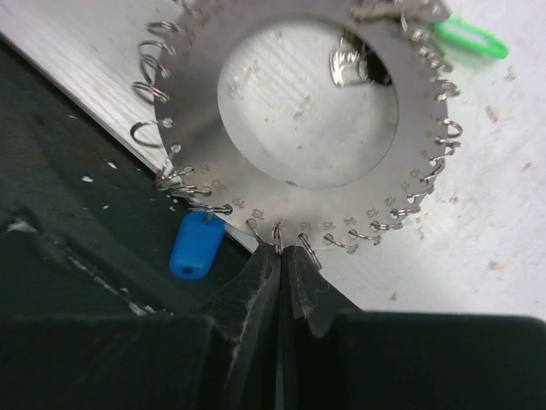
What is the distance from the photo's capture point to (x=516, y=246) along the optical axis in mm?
233

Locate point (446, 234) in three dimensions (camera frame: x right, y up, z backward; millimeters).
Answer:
(108, -18, -226)

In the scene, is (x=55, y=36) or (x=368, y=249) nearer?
(x=55, y=36)

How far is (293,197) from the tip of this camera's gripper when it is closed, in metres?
0.06

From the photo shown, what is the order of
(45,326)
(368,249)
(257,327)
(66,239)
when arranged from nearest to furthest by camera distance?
(45,326) < (257,327) < (66,239) < (368,249)

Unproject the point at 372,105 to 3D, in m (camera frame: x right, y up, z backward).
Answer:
(0.055, 0.055, -0.203)

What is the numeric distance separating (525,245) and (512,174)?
50 millimetres

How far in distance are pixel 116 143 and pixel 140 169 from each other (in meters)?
0.02

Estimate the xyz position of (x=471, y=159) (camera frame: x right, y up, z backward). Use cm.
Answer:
(11.9, 2.7, -21.7)

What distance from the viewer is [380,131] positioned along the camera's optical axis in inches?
8.14

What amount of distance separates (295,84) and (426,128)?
7.7 centimetres

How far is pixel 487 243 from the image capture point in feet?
0.76

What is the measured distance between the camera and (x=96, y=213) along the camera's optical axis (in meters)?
0.20

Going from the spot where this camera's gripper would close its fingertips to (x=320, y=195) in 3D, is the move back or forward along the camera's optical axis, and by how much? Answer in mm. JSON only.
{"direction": "forward", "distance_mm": 58}

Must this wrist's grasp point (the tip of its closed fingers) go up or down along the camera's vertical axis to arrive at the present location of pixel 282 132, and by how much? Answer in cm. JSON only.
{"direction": "up", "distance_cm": 5.7}

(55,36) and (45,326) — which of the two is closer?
(45,326)

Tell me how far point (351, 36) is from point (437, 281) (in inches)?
6.17

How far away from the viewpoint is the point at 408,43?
0.19m

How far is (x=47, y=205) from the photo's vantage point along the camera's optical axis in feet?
0.64

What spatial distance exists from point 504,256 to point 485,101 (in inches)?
3.97

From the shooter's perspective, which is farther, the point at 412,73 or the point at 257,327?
the point at 412,73

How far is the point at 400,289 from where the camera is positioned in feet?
0.76

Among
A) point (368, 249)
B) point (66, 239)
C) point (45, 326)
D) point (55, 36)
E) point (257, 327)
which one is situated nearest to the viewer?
point (45, 326)

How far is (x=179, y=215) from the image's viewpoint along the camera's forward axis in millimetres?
205

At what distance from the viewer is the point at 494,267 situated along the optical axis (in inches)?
9.24

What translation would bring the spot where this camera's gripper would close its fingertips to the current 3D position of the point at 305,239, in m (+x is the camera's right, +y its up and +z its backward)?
(0.016, -0.001, -0.060)

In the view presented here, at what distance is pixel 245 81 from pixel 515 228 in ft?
0.63
